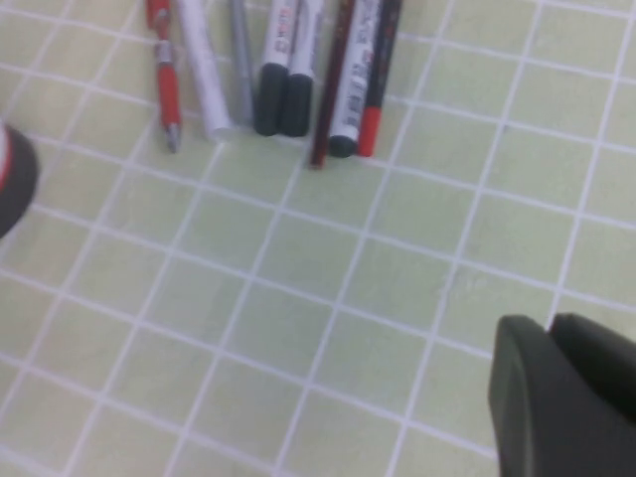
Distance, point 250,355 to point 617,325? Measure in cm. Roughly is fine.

Somewhere around 17 centimeters.

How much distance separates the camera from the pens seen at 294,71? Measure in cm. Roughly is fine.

Approximately 34 centimeters.

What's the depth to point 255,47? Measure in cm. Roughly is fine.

Roughly 36 centimeters from the viewpoint.

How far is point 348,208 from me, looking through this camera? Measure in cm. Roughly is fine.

32 centimeters.

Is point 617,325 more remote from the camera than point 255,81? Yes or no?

no

